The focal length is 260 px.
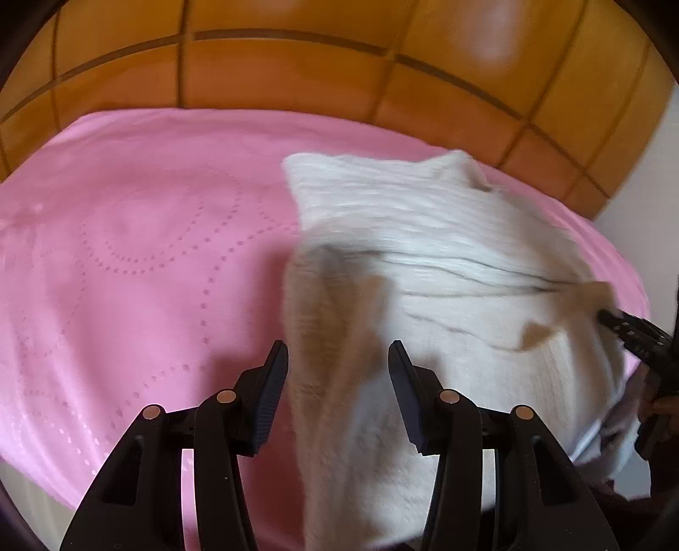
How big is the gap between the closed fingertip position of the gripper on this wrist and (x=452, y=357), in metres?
0.08

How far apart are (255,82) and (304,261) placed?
38.3 cm

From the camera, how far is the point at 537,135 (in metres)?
0.42

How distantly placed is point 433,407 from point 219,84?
506mm

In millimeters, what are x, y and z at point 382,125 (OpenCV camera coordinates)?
(84, -301, 428)

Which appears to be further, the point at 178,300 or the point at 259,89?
the point at 259,89

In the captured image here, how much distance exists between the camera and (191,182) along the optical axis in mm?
214

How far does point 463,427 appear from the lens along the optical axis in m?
0.06

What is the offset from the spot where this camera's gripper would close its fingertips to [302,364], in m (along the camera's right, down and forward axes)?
(-0.019, 0.007, 0.000)

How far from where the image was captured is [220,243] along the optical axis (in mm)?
186

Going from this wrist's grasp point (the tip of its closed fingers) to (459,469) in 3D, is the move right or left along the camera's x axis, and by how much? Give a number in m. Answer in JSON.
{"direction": "right", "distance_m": 0.030}

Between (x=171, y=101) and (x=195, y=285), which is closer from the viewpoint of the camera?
(x=195, y=285)

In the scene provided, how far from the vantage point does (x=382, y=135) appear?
39.0 centimetres

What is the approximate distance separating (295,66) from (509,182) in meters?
0.50

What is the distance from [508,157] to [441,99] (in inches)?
9.72

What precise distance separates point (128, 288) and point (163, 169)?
151 millimetres

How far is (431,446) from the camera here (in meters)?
0.06

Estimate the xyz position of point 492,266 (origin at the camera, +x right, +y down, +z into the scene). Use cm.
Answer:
(12.8, -1.4, 19.1)

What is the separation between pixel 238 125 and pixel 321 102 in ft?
0.54

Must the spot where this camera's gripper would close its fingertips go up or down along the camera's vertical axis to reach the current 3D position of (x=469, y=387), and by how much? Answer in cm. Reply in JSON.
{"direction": "down", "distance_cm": 3.1}

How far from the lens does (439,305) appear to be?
0.17 metres

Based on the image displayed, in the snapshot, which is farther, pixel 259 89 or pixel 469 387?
pixel 259 89

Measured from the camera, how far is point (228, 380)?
136 millimetres

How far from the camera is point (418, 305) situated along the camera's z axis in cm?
17.0

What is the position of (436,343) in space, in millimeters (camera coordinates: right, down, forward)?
(62, 39, 156)

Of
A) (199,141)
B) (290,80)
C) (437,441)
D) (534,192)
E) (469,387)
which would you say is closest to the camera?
(437,441)

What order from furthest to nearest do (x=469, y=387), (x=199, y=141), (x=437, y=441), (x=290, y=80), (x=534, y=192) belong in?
(x=534, y=192) → (x=290, y=80) → (x=199, y=141) → (x=469, y=387) → (x=437, y=441)
